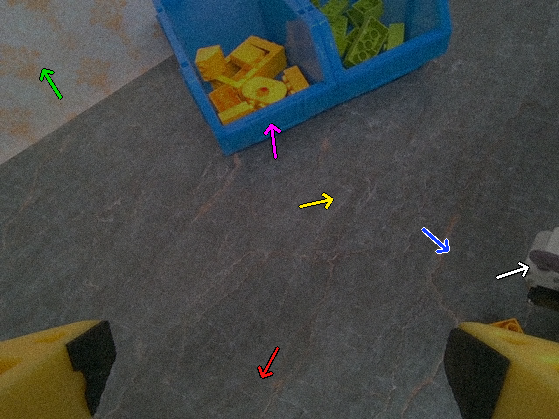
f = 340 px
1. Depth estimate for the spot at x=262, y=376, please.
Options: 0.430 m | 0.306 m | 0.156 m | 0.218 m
0.306 m
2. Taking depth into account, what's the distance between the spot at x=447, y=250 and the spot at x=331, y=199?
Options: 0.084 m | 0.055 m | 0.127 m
0.127 m
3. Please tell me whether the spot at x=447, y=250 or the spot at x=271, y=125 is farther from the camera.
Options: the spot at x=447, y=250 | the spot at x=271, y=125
the spot at x=271, y=125
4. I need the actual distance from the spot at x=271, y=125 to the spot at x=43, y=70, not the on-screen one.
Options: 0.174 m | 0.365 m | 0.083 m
0.365 m
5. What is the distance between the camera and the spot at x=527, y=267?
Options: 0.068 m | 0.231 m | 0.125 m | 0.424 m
0.231 m
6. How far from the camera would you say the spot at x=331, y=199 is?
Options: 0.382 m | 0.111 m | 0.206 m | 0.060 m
0.382 m
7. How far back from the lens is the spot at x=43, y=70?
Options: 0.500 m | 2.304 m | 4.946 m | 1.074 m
0.500 m
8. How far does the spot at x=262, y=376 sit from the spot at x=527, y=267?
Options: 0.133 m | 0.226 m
0.226 m
